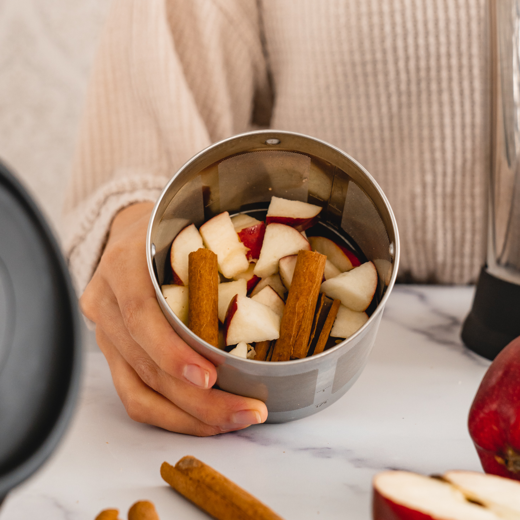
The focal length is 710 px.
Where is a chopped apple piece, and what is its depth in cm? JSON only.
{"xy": [224, 245], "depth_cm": 30.9}
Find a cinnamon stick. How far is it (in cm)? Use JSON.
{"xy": [299, 307], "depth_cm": 28.8}
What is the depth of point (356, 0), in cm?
42.9
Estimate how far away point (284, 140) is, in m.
0.30
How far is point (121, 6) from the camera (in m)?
0.46
